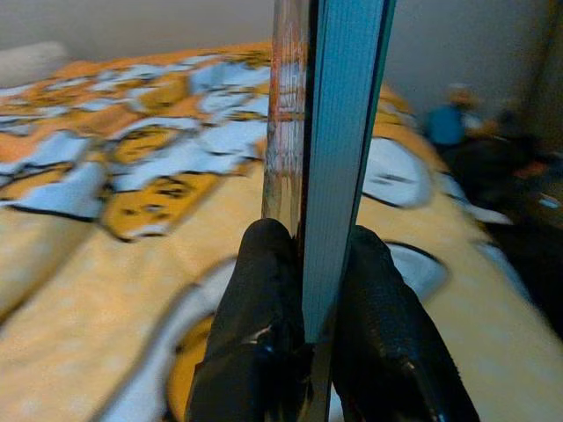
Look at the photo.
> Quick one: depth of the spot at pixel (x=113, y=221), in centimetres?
36.4 centimetres
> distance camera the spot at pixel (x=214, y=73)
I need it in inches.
30.7 inches
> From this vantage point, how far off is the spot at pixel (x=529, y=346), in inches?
8.7 inches
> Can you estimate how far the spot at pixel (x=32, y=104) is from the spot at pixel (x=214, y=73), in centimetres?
41.6 centimetres
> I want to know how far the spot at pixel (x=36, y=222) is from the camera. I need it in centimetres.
32.5 centimetres
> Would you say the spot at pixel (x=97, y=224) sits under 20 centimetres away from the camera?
no
